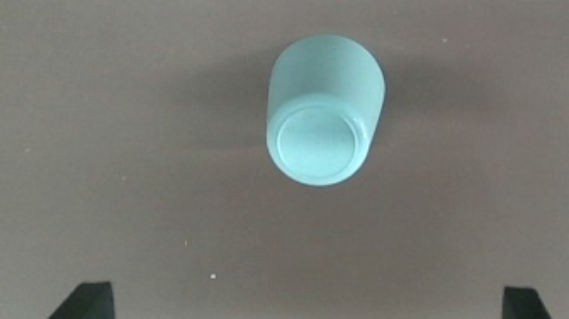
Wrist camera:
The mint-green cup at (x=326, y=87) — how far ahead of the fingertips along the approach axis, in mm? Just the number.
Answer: 206
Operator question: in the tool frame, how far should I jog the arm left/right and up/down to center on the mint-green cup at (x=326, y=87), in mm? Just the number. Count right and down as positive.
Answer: -5, -23
